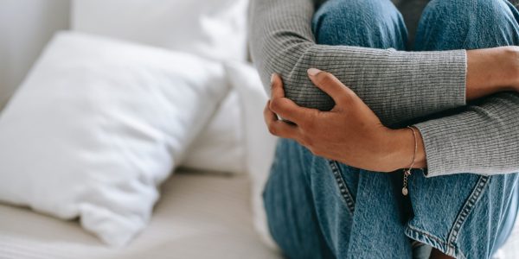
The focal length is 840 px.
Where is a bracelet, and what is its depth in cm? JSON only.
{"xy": [412, 164], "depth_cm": 84.2}
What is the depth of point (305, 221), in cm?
102.8
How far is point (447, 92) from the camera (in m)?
0.828
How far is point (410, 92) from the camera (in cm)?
83.3
